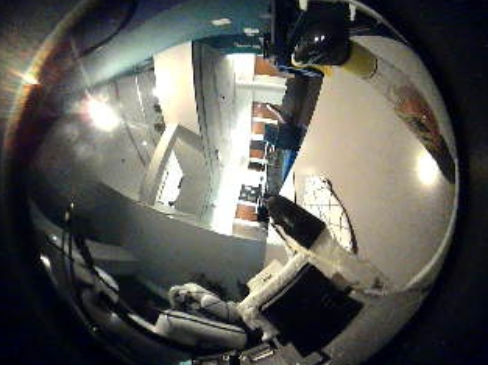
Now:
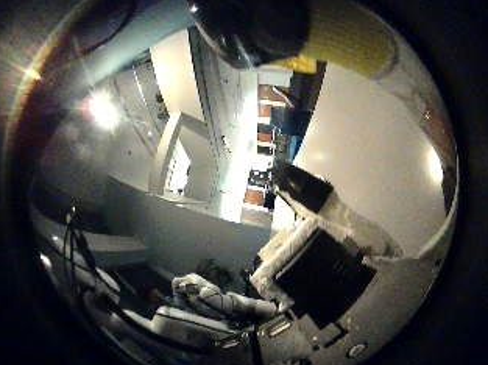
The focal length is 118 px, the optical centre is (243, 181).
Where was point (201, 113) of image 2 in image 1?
[198, 126]
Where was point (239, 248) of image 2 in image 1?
[232, 263]
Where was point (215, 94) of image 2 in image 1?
[212, 109]
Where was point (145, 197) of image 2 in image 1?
[136, 207]
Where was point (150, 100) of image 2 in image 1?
[148, 109]
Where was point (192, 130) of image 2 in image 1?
[187, 142]
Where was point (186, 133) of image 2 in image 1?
[181, 145]
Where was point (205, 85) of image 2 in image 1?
[203, 98]
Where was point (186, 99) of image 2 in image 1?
[184, 111]
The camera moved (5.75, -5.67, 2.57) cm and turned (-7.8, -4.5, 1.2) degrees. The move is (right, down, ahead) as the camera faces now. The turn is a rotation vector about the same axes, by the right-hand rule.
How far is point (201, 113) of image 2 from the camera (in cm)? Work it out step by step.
In image 1: (198, 126)
Lens distortion: too large to triangulate
Estimated depth ≈ 327.8 cm
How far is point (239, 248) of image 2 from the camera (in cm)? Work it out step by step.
In image 1: (232, 263)
Lens distortion: too large to triangulate
Estimated depth ≈ 217.9 cm
